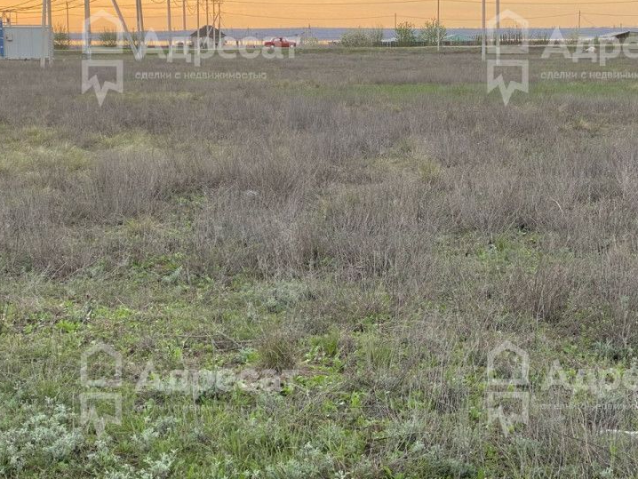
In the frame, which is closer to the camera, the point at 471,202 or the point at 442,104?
the point at 471,202

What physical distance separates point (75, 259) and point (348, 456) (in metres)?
4.32

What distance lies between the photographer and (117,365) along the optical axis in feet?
16.8

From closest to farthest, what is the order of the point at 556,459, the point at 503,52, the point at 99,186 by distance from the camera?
the point at 556,459
the point at 99,186
the point at 503,52

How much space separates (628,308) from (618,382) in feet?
3.80

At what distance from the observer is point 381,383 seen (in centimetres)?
465

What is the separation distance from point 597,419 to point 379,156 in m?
9.79

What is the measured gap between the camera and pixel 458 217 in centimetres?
866

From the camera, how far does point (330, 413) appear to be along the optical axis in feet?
14.4

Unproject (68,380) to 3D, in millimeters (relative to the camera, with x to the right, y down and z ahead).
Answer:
(-1468, 833, 4930)

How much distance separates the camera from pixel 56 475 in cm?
393

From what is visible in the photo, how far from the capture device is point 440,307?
602 centimetres

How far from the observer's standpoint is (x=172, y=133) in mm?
16911

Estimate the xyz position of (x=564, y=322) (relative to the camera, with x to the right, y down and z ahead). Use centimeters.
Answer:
(175, 59, 559)

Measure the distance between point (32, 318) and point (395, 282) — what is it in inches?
108

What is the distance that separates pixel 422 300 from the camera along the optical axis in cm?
612

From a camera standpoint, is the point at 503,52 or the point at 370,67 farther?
the point at 503,52

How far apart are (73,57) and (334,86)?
44182 millimetres

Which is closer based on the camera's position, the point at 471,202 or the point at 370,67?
the point at 471,202

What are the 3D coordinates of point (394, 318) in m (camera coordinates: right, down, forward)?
(0.55, 0.57, 5.79)

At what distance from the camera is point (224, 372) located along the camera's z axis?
4979 mm

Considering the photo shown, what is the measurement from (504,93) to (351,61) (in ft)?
101

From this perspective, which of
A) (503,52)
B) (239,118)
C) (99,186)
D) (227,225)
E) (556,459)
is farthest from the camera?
(503,52)
